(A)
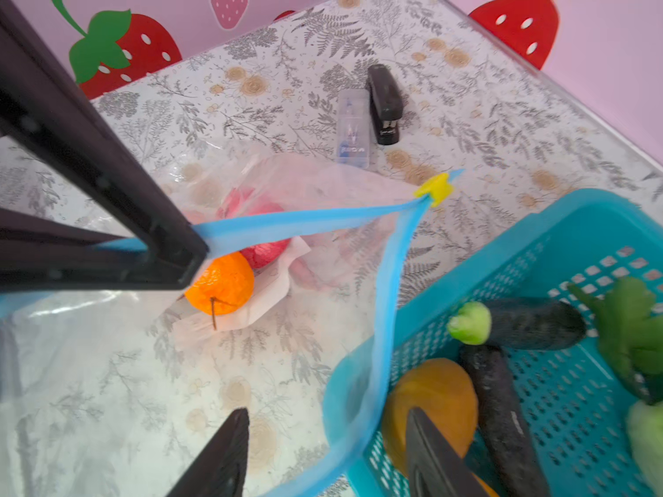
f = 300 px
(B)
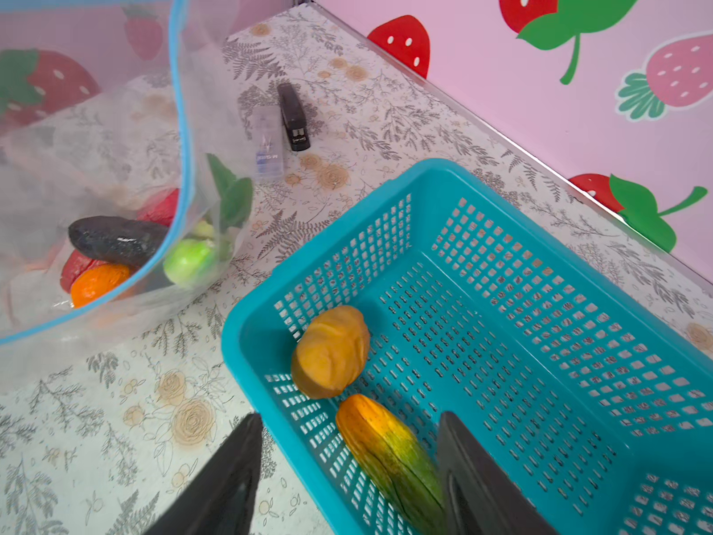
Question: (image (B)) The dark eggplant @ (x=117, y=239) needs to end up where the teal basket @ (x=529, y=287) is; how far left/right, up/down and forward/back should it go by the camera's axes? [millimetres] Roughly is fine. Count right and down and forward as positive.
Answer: [380, 42, 36]

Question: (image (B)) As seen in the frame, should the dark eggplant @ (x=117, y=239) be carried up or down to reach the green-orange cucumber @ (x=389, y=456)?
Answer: down

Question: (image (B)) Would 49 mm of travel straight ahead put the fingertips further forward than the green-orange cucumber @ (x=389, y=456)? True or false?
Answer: false

